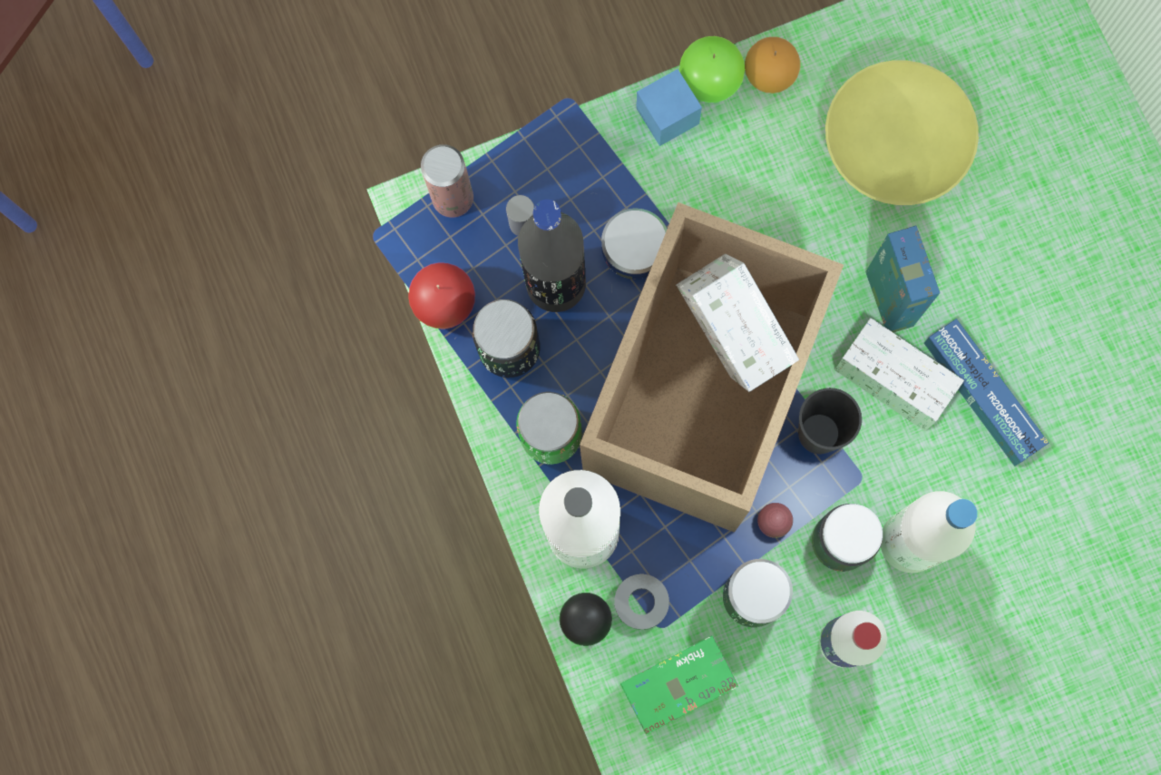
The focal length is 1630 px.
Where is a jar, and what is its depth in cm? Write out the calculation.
Position in the image: (550, 427)
Edges: (549, 392), (549, 463)
Size in the image = 463 - 392 = 71 px
True size: about 8.5 cm
Depth = focal length * true size / size in the image = 1630 * 8.5 / 71 = 195.1 cm
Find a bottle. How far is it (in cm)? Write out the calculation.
Position in the image: (580, 518)
Edges: (541, 519), (619, 519)
Size in the image = 619 - 541 = 78 px
True size: about 8.4 cm
Depth = focal length * true size / size in the image = 1630 * 8.4 / 78 = 175.5 cm
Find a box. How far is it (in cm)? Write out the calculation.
Position in the image: (678, 685)
Edges: (633, 708), (725, 661)
Size in the image = sqrt((725 - 633)^2 + (708 - 661)^2) = 103 px
True size: about 12.0 cm
Depth = focal length * true size / size in the image = 1630 * 12.0 / 103 = 189.9 cm
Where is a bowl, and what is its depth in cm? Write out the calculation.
Position in the image: (902, 132)
Edges: (825, 132), (978, 132)
Size in the image = 978 - 825 = 153 px
True size: about 19.1 cm
Depth = focal length * true size / size in the image = 1630 * 19.1 / 153 = 203.5 cm
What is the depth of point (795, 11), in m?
3.081
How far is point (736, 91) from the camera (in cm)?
207.5
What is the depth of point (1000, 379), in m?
1.996
